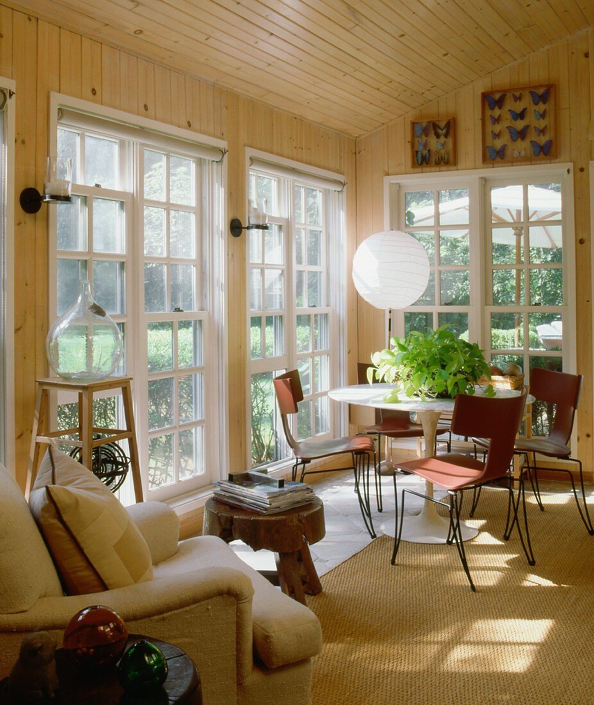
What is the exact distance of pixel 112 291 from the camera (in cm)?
363

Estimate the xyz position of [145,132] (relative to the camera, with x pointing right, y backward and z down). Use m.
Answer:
(-0.80, -3.67, -1.16)

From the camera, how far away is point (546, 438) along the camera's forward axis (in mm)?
4258

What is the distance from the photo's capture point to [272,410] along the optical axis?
496cm

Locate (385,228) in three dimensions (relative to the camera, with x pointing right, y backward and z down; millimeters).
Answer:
(719, -5668, -1012)

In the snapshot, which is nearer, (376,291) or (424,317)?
(376,291)

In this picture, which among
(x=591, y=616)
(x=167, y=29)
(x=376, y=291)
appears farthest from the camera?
(x=376, y=291)

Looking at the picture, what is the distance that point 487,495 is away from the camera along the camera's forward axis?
482cm

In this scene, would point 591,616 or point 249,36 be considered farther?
point 249,36

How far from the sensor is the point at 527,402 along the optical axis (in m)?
4.54

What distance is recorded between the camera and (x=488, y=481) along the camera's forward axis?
11.1 ft

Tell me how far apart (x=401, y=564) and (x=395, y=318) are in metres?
2.59

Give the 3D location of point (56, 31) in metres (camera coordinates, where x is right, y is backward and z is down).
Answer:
(-1.10, -3.17, -1.46)

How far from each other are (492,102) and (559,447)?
275 cm

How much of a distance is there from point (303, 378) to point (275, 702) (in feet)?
11.6

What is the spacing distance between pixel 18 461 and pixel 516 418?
7.49 feet

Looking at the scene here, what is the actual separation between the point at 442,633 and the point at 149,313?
223 cm

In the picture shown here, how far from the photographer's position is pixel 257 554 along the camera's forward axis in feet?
12.2

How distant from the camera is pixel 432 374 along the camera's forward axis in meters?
3.73

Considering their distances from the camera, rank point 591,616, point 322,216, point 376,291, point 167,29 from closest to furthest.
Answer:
point 591,616 → point 167,29 → point 376,291 → point 322,216

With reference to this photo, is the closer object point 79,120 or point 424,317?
point 79,120

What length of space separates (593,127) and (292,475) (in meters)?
3.31

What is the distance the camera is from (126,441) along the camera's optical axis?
3.77 meters
